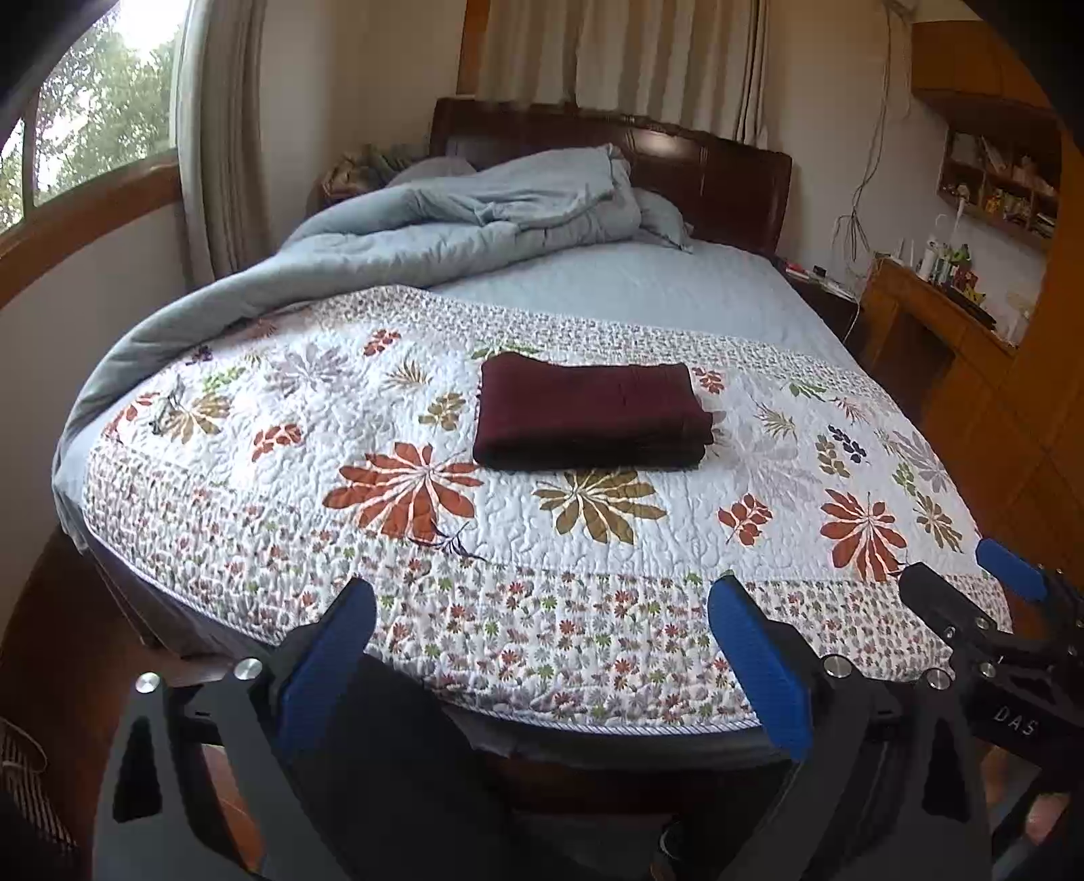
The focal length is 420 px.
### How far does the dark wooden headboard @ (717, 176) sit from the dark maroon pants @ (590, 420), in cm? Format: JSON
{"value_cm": 185.7}

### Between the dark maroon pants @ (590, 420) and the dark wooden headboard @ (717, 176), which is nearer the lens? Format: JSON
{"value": "dark maroon pants"}

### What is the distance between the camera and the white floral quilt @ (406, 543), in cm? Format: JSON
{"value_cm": 39.6}

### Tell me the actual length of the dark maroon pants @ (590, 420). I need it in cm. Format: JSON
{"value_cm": 30.4}

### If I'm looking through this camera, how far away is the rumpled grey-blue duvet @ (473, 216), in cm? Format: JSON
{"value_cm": 106.3}

